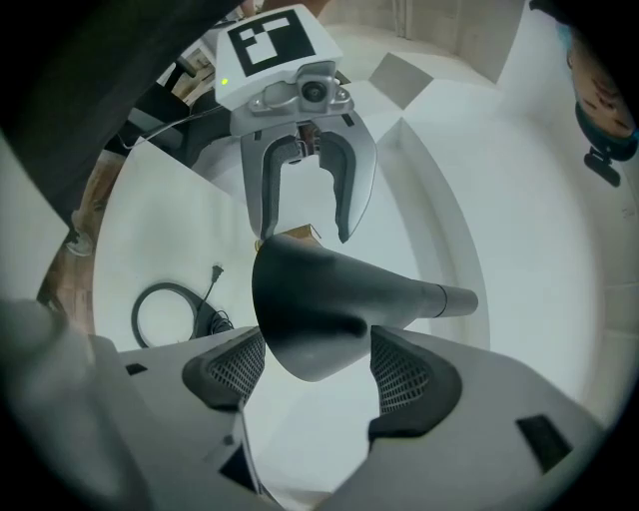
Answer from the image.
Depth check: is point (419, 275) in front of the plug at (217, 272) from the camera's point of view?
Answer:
no
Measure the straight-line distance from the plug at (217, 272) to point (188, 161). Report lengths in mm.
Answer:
Straight line: 671 millimetres.
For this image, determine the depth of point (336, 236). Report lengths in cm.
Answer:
About 62.5 centimetres.
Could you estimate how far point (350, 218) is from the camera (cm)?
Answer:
About 12.1 centimetres from the camera.
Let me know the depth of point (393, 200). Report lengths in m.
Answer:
Somewhere near 0.592 metres.
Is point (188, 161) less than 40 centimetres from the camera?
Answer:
no
